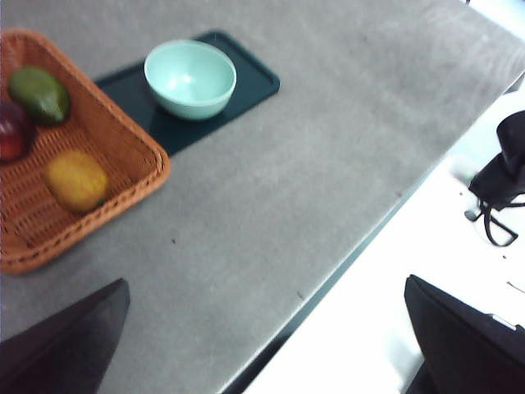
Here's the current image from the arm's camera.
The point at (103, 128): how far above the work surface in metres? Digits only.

0.040

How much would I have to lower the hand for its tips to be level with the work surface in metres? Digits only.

0.286

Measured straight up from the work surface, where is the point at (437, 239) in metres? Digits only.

0.000

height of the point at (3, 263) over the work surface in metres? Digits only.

0.060

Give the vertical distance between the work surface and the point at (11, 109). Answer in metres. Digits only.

0.066

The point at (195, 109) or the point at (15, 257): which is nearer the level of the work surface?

point at (195, 109)

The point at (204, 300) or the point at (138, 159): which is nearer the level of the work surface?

point at (204, 300)

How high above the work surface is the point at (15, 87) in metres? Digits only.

0.058

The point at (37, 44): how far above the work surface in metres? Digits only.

0.061

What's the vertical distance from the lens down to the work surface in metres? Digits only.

0.403

